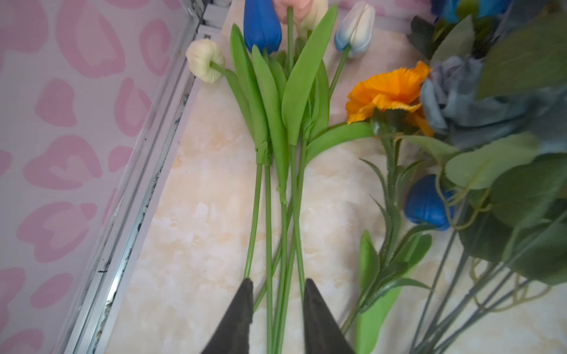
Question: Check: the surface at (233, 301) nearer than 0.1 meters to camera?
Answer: yes

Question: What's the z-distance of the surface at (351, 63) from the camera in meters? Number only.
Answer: 0.209

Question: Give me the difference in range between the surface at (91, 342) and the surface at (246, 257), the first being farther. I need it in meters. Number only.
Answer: 0.029

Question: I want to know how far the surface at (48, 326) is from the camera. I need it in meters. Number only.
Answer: 0.218

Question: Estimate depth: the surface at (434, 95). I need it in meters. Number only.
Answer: 0.128

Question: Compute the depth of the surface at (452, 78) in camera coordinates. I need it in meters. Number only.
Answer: 0.121

